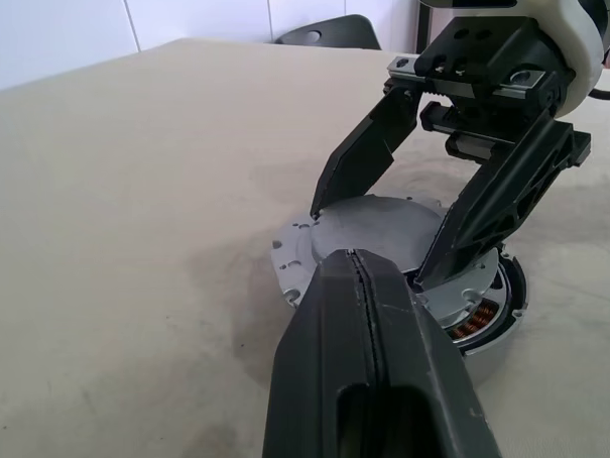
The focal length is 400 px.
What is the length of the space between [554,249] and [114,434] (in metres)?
0.228

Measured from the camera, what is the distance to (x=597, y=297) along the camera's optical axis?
18.4 cm

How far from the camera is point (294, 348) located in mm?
64

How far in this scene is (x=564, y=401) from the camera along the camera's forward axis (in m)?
0.143

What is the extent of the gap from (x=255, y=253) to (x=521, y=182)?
5.56 inches

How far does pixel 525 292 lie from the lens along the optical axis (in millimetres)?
159

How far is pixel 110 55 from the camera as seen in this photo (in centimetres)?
67.7

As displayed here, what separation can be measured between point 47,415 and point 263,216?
149mm

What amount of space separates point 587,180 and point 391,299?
0.275m

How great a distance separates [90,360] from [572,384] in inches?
7.82

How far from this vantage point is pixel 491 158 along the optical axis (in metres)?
0.140

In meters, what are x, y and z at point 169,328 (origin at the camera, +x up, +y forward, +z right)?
(-0.047, 0.185, -0.063)

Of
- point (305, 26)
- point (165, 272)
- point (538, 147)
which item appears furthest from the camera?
point (305, 26)

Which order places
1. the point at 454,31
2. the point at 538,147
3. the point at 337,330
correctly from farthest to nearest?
the point at 454,31 → the point at 538,147 → the point at 337,330

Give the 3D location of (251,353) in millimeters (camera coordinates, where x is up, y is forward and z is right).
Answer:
(-54, 171, -23)

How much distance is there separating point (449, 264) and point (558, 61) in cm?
9.1

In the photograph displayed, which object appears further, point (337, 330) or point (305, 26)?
point (305, 26)

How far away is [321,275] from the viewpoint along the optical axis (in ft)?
0.261

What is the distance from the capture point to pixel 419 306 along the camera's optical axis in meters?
0.071

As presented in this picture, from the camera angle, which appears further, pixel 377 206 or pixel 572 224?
pixel 572 224

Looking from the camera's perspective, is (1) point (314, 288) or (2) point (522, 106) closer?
(1) point (314, 288)

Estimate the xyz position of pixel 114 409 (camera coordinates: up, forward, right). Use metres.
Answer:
(-0.071, 0.154, -0.075)

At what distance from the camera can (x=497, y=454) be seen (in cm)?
5.2
